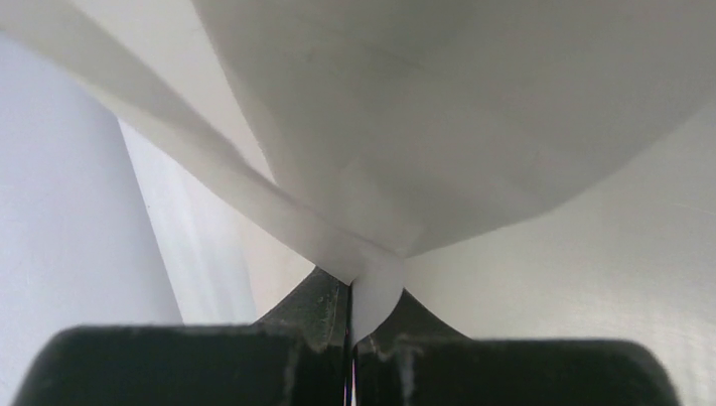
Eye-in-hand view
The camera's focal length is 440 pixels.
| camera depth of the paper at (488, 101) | 177 mm |
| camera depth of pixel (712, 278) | 133 mm |
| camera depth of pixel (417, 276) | 246 mm |
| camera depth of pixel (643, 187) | 140 mm |
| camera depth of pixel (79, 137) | 745 mm |
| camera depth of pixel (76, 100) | 740 mm |
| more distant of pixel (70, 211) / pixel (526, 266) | pixel (70, 211) |
